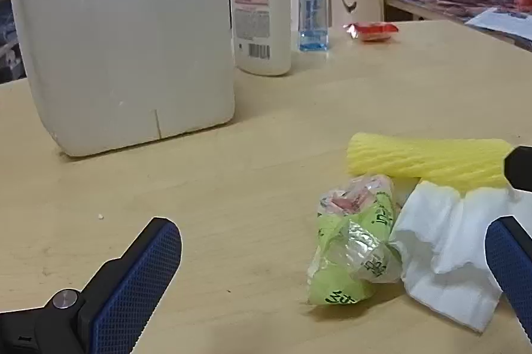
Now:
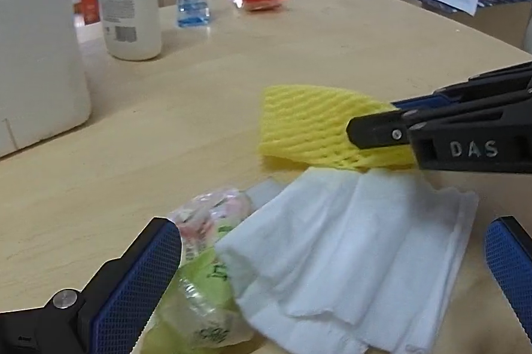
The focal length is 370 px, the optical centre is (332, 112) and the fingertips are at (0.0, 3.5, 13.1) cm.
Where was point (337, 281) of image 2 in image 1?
[468, 250]
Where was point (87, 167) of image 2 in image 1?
[234, 158]
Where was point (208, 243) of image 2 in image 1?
[364, 212]
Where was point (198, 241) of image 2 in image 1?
[353, 209]
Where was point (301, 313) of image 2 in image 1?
[446, 270]
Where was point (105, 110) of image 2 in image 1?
[244, 114]
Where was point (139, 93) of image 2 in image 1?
[273, 103]
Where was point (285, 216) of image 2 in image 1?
[424, 201]
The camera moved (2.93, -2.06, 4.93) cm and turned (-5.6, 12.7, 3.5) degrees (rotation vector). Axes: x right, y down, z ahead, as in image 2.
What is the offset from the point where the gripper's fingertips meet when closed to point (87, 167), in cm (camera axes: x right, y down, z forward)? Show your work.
In image 1: (234, 158)
Lens distortion: too large to triangulate
Depth ~ 19.9 cm
Right of the camera ~ -15.8 cm
Down from the camera ~ 3.5 cm
Offset = (right, down, depth) - fingertips = (-15.8, 3.5, 19.9) - (0.0, 3.5, 13.1) = (-15.8, 0.0, 6.8) cm
Would the fingertips close on that exact spot? no
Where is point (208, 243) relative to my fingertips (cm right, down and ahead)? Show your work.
In image 1: (364, 212)
Lens distortion: too large to triangulate
Depth ~ 13.6 cm
Right of the camera ~ -5.0 cm
Down from the camera ~ 5.3 cm
Offset = (right, down, depth) - fingertips = (-5.0, 5.3, 13.6) - (0.0, 3.5, 13.1) = (-5.0, 1.8, 0.5) cm
Would the fingertips close on that exact spot? no
